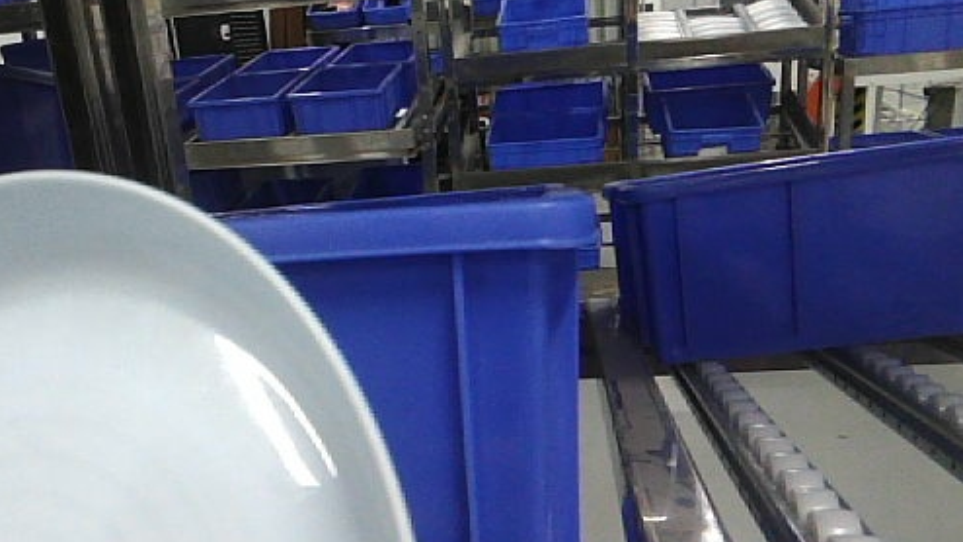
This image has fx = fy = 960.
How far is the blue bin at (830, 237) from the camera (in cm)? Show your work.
Actual size ≈ 17.5 cm
Edge pixels: (822, 154), (842, 344)
Size in pixels = √((842 − 822)² + (344 − 154)²) = 191 px
Distance = focal length × actual size / size in pixels = 960 × 17.5 / 191 = 88.0 cm
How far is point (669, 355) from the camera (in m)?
0.93
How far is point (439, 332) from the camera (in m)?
0.31
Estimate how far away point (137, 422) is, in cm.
16.3
